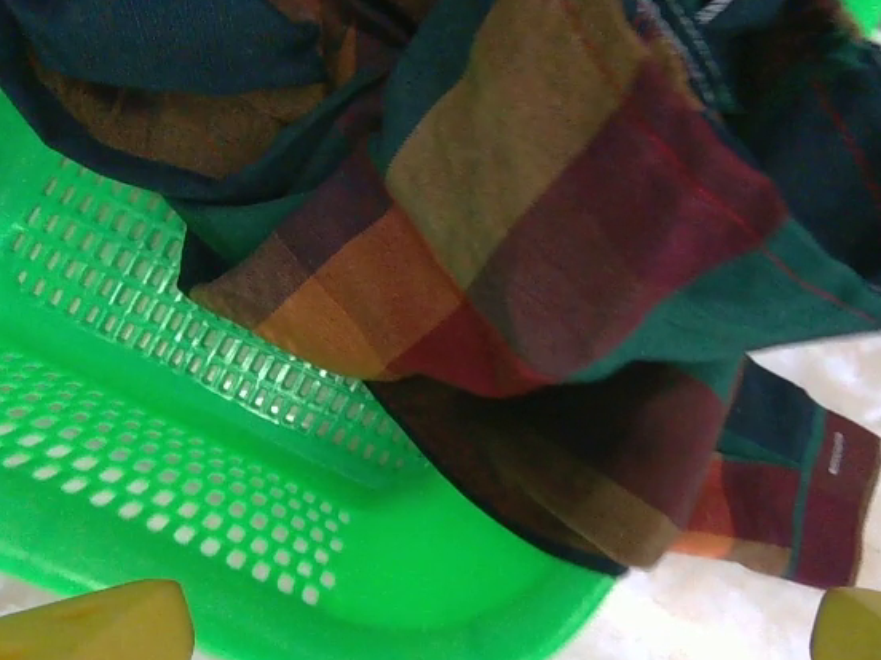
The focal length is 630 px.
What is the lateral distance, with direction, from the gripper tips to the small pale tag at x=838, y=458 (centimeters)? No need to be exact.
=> Right 16 cm.
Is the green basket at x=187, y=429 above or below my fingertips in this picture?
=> Above.
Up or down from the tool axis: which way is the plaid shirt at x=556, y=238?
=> Up.
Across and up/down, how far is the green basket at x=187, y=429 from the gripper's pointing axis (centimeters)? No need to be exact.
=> Left 11 cm, down 4 cm.
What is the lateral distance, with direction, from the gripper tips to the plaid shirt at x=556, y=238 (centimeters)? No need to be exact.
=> Right 1 cm.
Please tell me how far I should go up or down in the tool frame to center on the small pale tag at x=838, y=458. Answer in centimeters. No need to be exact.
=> Down 9 cm.
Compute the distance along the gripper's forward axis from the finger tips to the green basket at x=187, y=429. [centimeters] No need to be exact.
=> 12 cm.
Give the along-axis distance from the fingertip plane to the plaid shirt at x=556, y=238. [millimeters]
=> 58 mm.
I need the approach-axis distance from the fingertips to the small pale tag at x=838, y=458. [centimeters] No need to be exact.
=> 18 cm.
